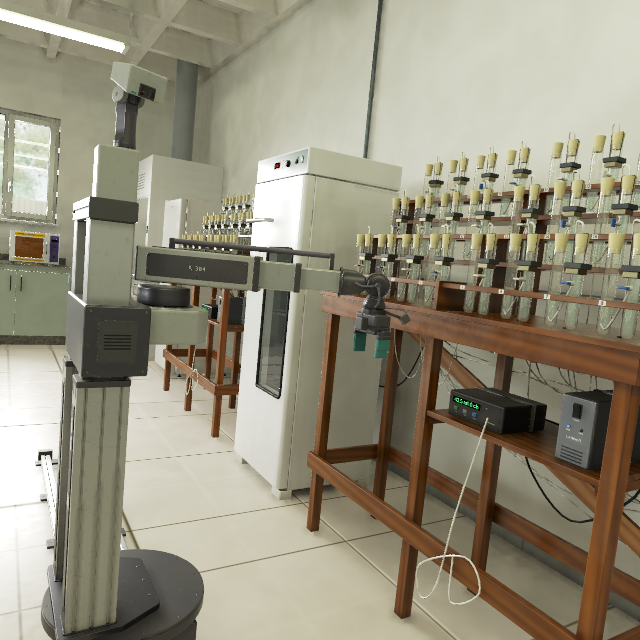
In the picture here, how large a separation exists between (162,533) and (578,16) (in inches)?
112.89

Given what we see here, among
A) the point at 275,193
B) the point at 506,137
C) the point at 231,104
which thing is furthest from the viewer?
the point at 231,104

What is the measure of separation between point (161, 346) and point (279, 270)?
4.32m

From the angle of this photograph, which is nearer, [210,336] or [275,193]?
[275,193]

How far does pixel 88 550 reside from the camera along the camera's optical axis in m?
1.32

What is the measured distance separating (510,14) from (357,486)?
235.4 cm

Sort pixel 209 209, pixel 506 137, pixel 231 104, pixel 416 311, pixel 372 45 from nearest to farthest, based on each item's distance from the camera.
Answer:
1. pixel 416 311
2. pixel 506 137
3. pixel 372 45
4. pixel 209 209
5. pixel 231 104

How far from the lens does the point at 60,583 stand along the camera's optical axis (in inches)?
59.70

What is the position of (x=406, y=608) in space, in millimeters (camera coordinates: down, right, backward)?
(1021, 306, -1909)

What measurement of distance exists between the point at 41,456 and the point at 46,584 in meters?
1.17

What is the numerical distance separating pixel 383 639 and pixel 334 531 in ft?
2.36

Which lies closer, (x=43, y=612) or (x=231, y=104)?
(x=43, y=612)

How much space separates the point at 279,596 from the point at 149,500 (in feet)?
3.13

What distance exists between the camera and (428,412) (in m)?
1.83

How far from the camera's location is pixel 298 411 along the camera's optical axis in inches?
108.04

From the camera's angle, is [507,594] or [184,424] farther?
[184,424]

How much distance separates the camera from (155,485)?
2.80 meters

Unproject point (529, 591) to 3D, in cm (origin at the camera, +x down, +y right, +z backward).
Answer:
(108.6, 83.8, -215.6)

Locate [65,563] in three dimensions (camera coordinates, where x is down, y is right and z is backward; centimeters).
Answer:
(59.6, -62.3, -132.0)

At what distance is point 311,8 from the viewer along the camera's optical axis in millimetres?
4404

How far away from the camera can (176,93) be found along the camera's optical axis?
6.22 meters

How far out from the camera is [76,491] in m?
1.28

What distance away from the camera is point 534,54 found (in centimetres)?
251.8
